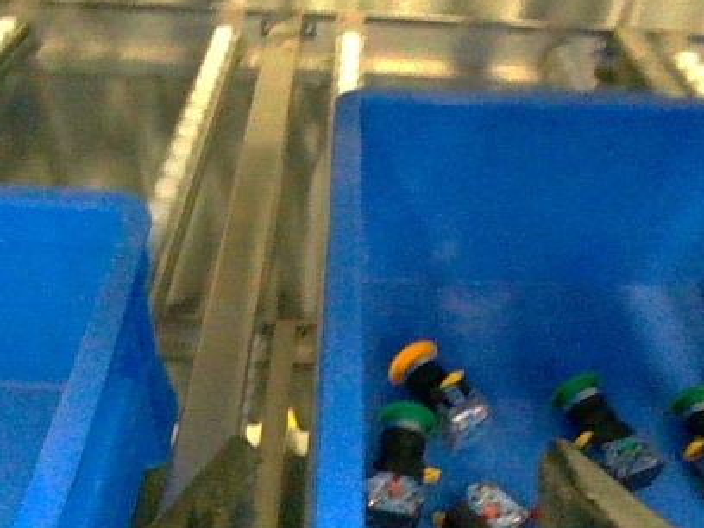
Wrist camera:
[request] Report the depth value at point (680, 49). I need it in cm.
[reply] It's 94.3 cm away.
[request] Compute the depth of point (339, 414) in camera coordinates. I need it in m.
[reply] Around 0.264 m.
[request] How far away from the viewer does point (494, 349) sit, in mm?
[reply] 528 mm or so.
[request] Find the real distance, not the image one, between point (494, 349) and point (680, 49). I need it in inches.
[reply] Somewhere around 25.0 in.
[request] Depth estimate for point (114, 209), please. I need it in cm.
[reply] 37.0 cm, roughly.
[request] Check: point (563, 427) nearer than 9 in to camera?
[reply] no
